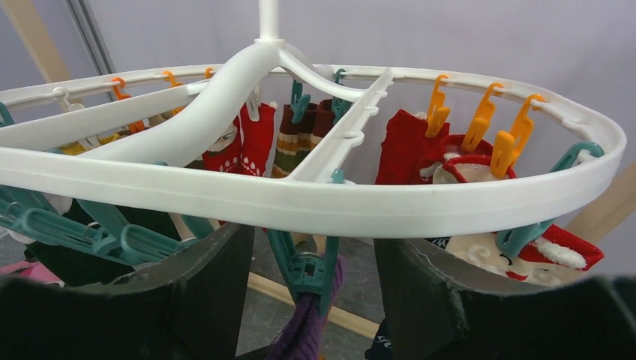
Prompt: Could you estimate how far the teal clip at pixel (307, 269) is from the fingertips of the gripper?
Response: Approximately 1.1in.

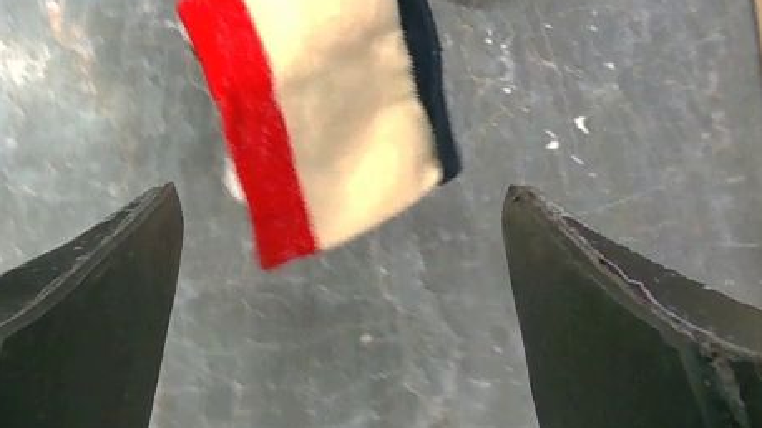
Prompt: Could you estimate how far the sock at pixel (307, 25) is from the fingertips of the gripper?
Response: Approximately 1.8in.

